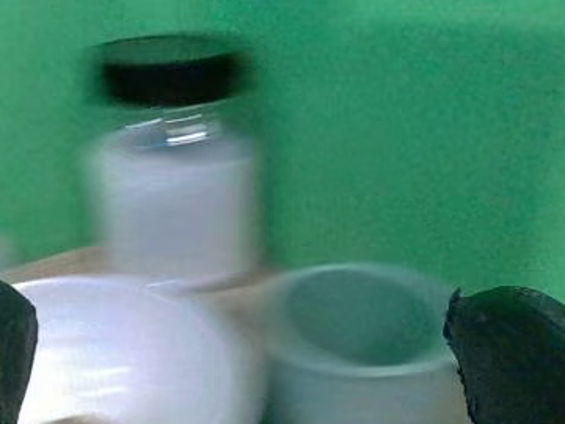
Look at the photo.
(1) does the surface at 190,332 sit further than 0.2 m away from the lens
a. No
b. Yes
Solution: b
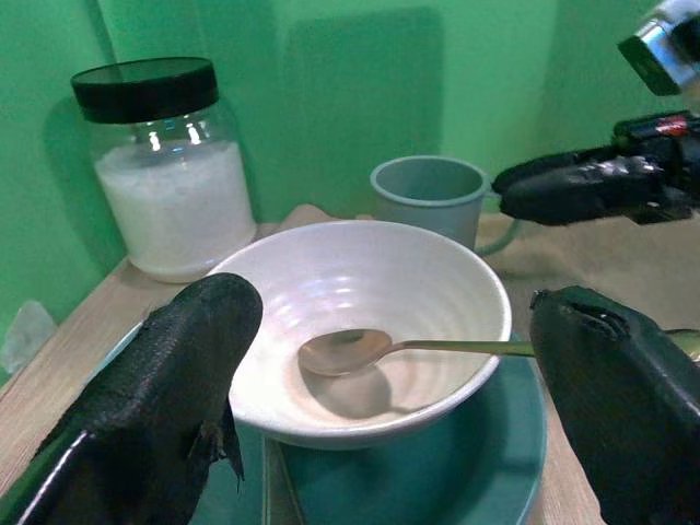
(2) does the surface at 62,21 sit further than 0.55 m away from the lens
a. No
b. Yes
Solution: a
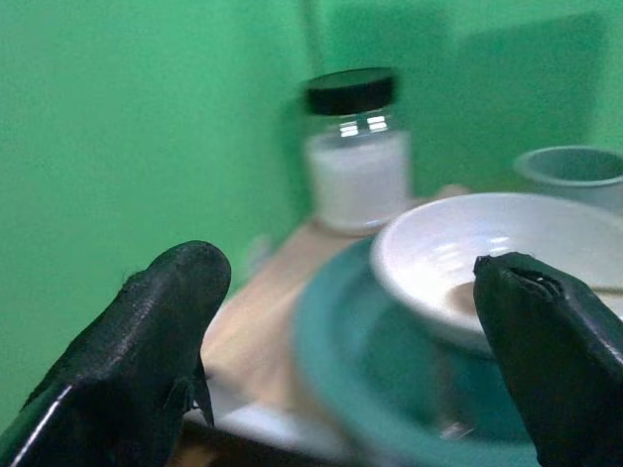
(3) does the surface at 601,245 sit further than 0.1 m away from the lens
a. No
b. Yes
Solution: b
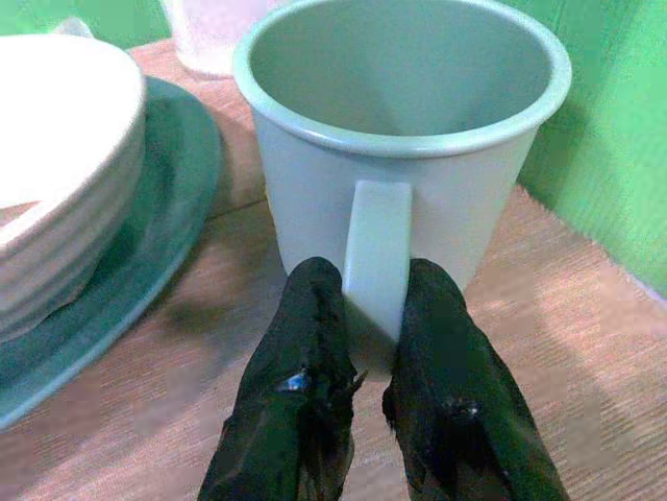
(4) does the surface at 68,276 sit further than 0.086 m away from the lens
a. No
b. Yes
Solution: b
